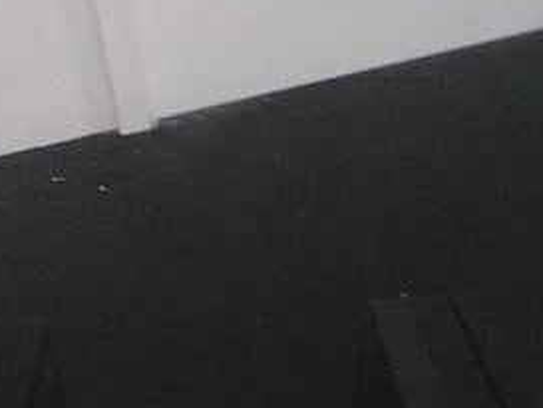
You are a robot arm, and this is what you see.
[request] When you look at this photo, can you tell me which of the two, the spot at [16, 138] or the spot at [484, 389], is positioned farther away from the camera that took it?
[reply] the spot at [16, 138]
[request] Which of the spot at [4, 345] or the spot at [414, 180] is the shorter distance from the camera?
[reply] the spot at [4, 345]
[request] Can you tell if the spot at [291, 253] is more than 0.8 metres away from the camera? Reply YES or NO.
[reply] NO
